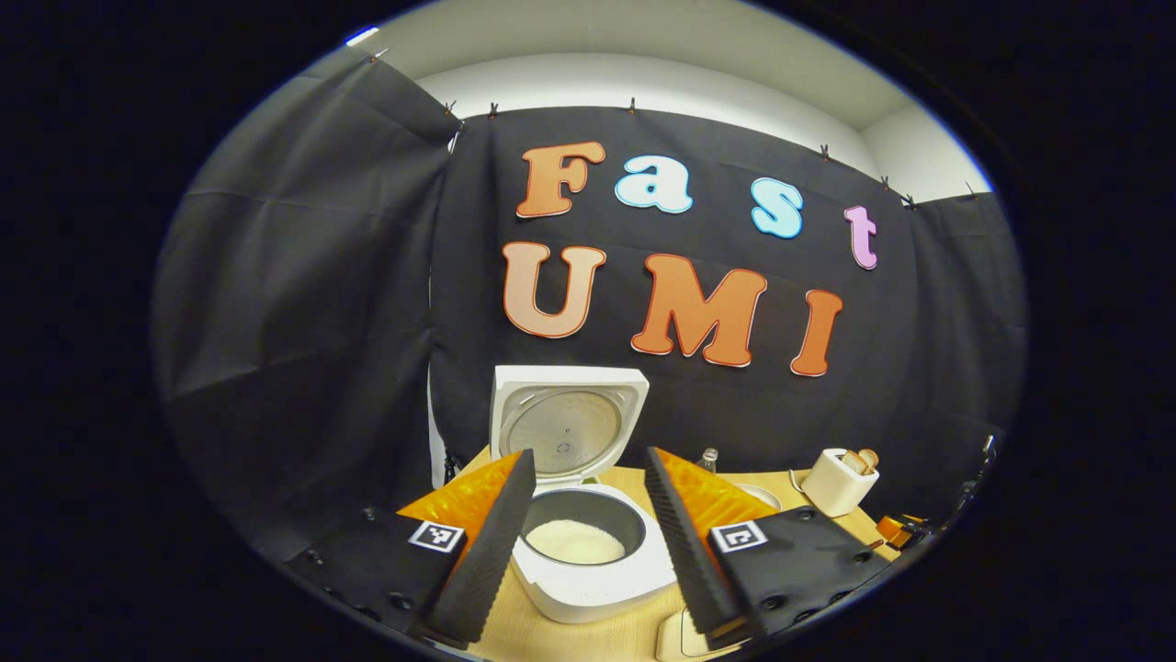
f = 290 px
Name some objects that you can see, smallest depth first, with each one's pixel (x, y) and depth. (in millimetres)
white rice cooker: [577, 422], 420 mm
light blue letter: [777, 213], 693 mm
orange letter: [823, 305], 695 mm
light blue letter: [661, 182], 750 mm
orange letter: [677, 295], 772 mm
orange letter: [551, 167], 799 mm
orange letter: [524, 259], 855 mm

